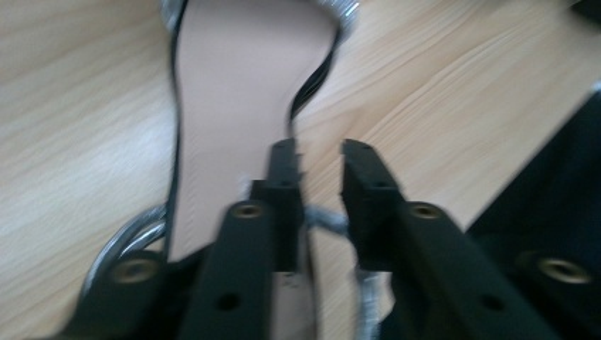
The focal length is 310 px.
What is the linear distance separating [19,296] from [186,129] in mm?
95

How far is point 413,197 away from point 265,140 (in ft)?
0.315

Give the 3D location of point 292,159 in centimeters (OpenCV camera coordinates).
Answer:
(-0.3, -0.4, 10.2)

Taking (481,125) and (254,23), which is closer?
(254,23)

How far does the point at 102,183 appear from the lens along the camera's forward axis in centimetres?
13.8

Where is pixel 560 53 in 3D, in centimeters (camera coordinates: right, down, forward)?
(22.3, -10.1, 26.2)

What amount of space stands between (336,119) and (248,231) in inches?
4.89

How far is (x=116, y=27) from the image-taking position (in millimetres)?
152

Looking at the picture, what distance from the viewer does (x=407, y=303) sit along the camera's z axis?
0.229 ft

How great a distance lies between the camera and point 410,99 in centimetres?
20.2

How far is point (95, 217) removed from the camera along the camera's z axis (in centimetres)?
13.4

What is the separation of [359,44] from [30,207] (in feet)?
0.629

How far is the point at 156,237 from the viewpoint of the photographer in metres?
0.140

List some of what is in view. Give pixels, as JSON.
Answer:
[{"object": "blurred silver strap", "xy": [326, 221]}]

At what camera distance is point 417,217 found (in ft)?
0.243

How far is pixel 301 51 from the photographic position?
0.599 ft

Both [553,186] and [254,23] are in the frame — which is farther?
[553,186]

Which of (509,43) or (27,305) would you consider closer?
(27,305)
